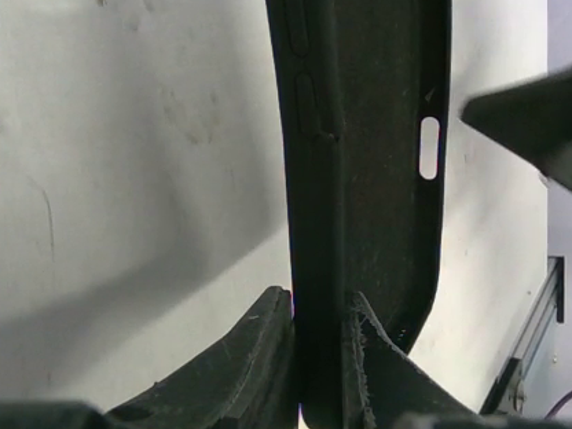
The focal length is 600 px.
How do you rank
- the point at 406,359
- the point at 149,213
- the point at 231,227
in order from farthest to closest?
the point at 231,227, the point at 149,213, the point at 406,359

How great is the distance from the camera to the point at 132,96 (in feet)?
0.548

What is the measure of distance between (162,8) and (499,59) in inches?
13.61

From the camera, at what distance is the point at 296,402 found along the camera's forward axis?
0.133 m

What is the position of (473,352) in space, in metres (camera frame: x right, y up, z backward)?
(0.146, -0.107, -0.446)

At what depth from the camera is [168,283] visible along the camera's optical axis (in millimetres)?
182

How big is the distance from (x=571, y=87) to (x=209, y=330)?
22.4 cm

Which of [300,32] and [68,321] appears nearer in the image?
[300,32]

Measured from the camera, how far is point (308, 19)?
9.6 cm

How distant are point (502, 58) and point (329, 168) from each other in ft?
1.313

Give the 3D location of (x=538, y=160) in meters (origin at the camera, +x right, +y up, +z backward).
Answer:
(0.136, 0.029, -0.310)

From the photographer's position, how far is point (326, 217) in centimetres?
10.8

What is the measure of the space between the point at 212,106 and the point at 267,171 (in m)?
0.036

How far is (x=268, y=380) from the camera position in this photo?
0.093 meters

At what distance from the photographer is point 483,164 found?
0.432 meters

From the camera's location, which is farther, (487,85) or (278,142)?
(487,85)

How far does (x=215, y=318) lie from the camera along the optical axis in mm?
200

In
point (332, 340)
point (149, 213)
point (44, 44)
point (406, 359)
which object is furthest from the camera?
point (149, 213)

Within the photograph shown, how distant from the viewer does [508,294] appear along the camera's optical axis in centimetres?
51.7

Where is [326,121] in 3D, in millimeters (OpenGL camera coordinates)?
(7, 16, -102)

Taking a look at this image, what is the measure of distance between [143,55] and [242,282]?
0.083m

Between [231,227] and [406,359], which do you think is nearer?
[406,359]

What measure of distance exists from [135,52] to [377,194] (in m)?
0.077
